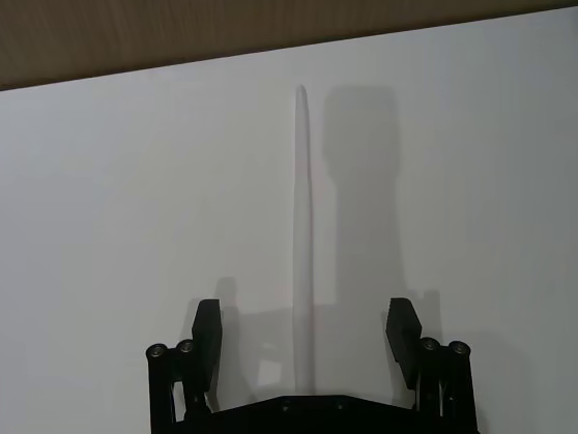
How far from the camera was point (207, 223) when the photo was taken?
21.8 centimetres

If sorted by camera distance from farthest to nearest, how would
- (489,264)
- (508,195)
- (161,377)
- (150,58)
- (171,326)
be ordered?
1. (150,58)
2. (508,195)
3. (489,264)
4. (171,326)
5. (161,377)

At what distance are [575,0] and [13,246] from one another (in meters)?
0.52

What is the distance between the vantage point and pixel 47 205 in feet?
0.72

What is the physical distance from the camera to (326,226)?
0.22m

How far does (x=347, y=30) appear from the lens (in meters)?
0.33

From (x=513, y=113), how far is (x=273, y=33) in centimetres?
18.3

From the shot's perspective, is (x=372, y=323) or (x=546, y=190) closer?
(x=372, y=323)

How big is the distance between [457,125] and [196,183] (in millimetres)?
177

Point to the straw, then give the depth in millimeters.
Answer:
(301,238), 214 millimeters

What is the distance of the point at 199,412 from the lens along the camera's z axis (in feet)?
0.44

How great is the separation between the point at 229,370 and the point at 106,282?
7.5 centimetres

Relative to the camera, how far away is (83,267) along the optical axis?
19.9 centimetres

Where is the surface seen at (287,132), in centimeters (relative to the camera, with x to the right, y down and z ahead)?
(-0.1, -5.4, 26.4)

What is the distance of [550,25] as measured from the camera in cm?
36.8

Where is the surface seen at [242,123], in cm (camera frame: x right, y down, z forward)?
(-3.0, -6.0, 26.7)

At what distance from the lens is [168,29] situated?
281 mm
